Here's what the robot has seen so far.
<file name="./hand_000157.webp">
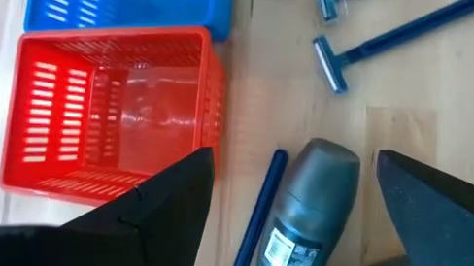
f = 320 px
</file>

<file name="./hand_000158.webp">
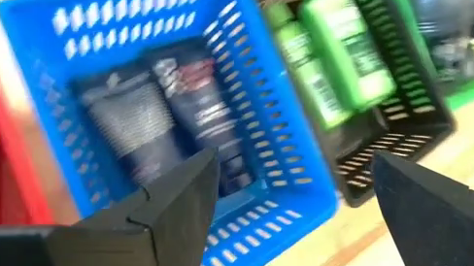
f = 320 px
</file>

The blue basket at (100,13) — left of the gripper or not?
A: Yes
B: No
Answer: A
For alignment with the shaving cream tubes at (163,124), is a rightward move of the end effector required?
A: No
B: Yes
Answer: A
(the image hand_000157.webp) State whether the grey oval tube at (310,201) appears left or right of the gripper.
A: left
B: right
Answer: B
